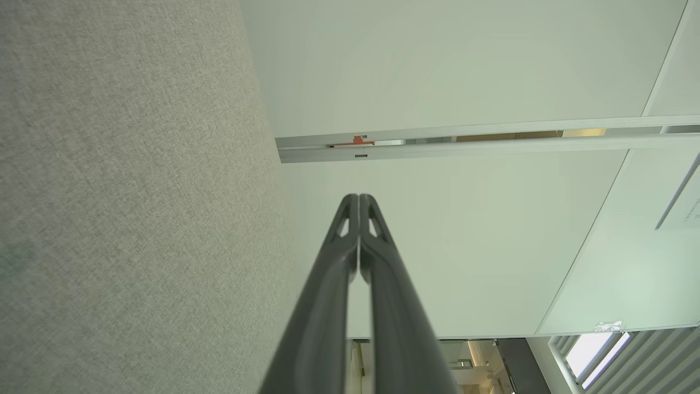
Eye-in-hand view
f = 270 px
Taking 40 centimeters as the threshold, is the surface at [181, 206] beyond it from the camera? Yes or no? no
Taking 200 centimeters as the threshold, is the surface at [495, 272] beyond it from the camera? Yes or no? no
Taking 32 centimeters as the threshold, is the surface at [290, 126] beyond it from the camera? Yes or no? yes
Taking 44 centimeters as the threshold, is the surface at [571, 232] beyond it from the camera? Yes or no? yes
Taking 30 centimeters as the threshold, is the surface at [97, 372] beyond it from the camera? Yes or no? no
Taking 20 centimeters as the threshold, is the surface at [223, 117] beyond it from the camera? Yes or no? yes
